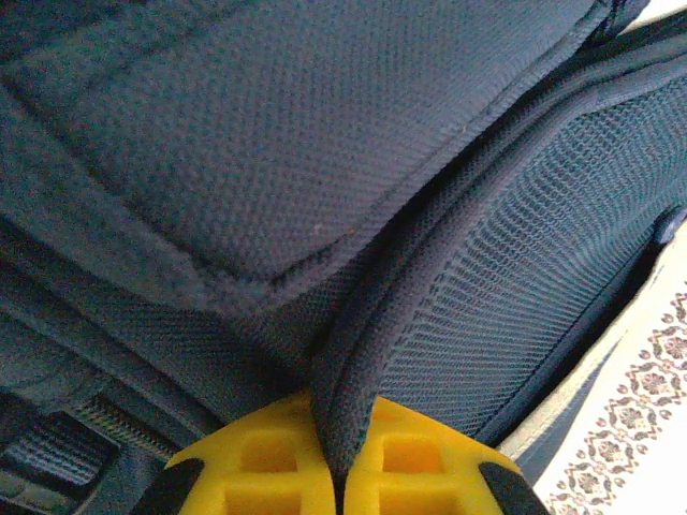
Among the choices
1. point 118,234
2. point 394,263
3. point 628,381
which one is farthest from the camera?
point 628,381

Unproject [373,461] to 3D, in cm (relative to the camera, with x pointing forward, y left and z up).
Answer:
(6.5, -0.6, -3.1)

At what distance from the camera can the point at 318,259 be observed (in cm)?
7.0

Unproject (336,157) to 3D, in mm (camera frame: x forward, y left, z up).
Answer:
(65, 0, 16)

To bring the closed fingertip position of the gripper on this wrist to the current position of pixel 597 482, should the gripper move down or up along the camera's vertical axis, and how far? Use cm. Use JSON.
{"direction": "down", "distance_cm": 29.3}

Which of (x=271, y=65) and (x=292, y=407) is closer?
(x=271, y=65)

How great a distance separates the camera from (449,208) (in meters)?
0.082

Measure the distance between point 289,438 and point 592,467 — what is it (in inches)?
28.76

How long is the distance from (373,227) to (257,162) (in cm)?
2.5

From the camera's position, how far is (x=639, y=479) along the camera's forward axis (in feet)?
1.921

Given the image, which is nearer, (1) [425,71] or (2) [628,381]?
(1) [425,71]

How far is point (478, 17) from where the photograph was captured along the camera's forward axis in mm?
74

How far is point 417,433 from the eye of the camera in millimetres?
73

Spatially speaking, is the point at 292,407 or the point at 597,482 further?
the point at 597,482

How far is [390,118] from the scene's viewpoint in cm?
6.8

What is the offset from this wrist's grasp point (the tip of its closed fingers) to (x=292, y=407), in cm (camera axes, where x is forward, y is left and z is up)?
(-1.1, 0.9, 0.6)

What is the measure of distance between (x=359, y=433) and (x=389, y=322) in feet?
0.064

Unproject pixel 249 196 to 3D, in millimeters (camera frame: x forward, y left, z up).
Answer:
(58, 12, 9)

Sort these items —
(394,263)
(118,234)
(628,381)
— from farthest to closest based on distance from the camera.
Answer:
(628,381) > (394,263) > (118,234)

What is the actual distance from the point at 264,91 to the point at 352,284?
0.128 feet

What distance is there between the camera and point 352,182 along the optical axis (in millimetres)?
67

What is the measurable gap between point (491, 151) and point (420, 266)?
0.029m

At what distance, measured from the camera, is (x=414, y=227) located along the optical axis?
0.081 metres

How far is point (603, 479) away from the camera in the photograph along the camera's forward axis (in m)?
0.613

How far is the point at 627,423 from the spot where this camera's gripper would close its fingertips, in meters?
0.690

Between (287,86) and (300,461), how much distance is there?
0.185 ft

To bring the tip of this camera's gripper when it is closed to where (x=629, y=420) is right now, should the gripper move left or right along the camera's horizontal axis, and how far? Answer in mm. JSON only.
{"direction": "right", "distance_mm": 422}
